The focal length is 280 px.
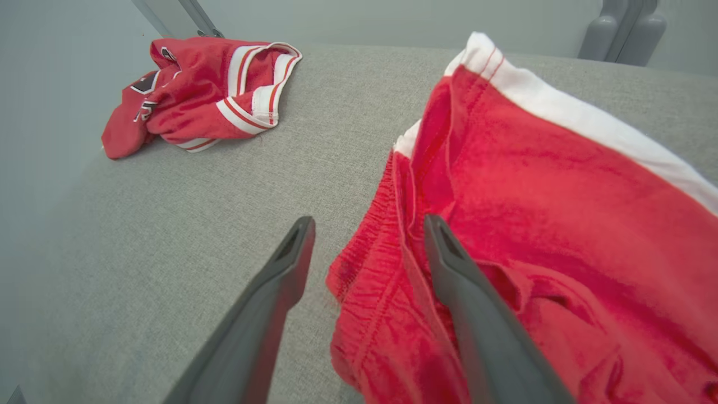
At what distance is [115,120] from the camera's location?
32.1cm

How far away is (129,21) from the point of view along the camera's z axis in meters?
0.612

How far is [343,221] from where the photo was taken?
7.07 inches

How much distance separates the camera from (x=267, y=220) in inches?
7.84

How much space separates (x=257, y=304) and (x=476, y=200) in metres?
0.118

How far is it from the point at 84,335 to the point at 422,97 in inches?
13.21

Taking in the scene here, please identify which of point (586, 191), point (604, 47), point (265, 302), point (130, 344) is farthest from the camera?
point (604, 47)

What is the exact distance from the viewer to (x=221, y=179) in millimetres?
240

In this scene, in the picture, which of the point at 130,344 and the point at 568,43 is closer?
the point at 130,344

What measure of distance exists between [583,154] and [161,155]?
364mm

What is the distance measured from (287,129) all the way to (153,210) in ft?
0.481

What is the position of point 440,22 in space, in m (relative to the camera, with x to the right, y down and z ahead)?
(0.147, -0.321, 0.488)

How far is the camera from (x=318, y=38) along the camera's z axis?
638 mm

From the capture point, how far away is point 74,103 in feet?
1.839

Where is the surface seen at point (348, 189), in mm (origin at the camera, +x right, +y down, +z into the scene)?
(-7, -8, 191)

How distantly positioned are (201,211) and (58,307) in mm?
178

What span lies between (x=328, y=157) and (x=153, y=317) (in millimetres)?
171

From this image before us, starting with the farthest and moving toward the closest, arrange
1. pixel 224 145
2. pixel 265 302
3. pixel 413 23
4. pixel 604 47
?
pixel 413 23 > pixel 604 47 > pixel 224 145 > pixel 265 302

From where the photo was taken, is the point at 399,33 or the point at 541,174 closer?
the point at 541,174

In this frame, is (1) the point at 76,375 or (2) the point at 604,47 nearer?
(1) the point at 76,375

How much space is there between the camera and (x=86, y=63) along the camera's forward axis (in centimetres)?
56.4

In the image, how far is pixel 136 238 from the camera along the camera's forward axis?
0.243 metres

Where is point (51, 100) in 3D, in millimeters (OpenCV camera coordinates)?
(-624, -206, 529)
